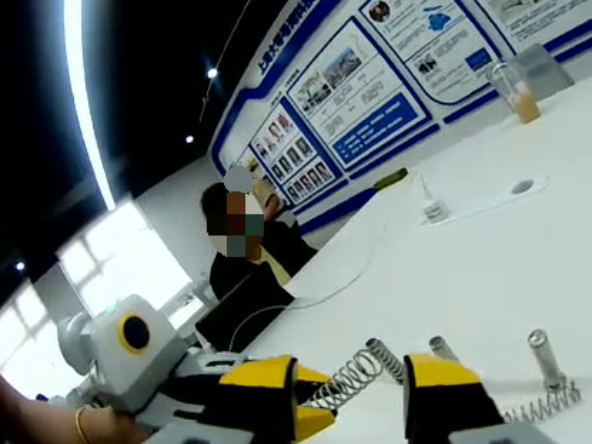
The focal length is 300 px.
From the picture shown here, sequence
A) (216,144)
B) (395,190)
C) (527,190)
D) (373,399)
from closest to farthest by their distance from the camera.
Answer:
1. (373,399)
2. (527,190)
3. (395,190)
4. (216,144)

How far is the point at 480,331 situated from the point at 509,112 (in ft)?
6.94

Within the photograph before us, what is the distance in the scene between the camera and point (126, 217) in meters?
4.30

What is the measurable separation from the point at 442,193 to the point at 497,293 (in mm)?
425

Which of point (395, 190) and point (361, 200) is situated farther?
point (361, 200)

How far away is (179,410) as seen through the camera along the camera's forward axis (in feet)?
0.50

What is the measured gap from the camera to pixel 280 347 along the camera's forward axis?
52.1 centimetres

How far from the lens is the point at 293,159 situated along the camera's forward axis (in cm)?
359.2

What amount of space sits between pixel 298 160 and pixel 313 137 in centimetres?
43.9

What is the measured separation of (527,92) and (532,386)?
2.447ft

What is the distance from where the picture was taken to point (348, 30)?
2100 millimetres

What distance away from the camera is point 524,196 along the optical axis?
34.7 cm

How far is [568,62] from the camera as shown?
1.09m

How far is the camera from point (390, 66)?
6.786 feet

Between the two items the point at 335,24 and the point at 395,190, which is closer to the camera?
the point at 395,190

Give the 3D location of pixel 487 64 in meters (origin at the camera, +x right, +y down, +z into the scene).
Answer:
(1.254, -1.091, 1.531)

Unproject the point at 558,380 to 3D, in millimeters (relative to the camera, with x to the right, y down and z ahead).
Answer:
(162, 107, 117)

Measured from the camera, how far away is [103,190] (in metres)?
3.37

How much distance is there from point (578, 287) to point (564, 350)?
65 millimetres

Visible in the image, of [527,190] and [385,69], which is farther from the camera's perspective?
[385,69]

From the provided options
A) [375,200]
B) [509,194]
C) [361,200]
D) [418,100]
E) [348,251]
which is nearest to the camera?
[509,194]

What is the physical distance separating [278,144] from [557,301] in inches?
142.24

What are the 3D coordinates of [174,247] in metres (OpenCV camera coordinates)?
(-1.966, 0.410, 4.549)
